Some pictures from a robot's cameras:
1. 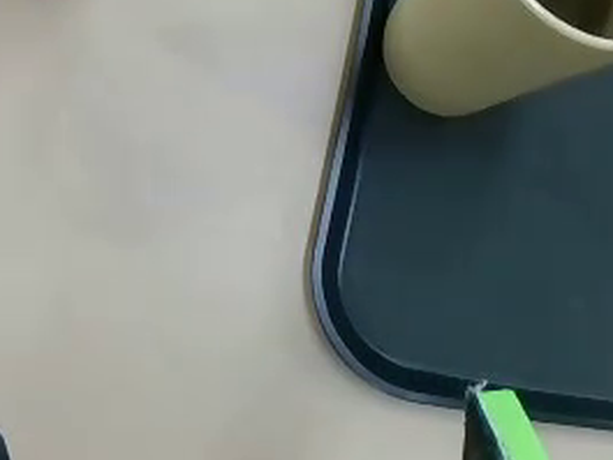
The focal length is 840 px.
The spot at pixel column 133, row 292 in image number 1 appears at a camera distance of 36.2 centimetres.
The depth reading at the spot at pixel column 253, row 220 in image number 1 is 37.2 centimetres.
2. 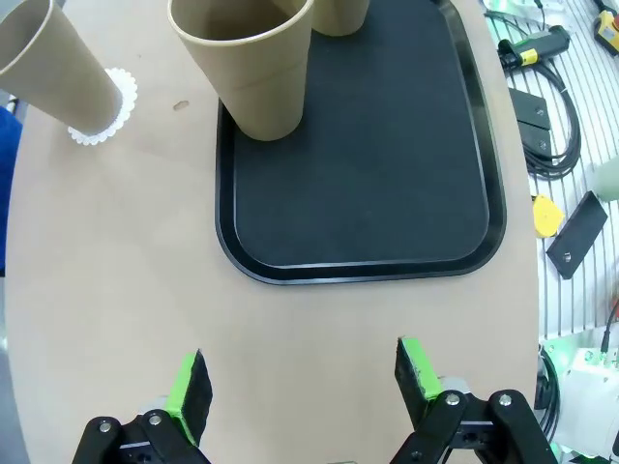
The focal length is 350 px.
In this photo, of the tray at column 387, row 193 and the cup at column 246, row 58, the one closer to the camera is the cup.
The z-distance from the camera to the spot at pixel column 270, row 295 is 29.9 centimetres.
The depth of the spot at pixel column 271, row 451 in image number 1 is 36.8 centimetres.
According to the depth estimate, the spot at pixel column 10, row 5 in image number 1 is 35.9 centimetres from the camera.
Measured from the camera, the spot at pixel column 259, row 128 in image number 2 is 28.2 centimetres away.
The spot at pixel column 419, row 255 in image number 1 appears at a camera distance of 38.1 centimetres.
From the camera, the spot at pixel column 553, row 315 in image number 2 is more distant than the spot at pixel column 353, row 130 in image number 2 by 11.7 centimetres.
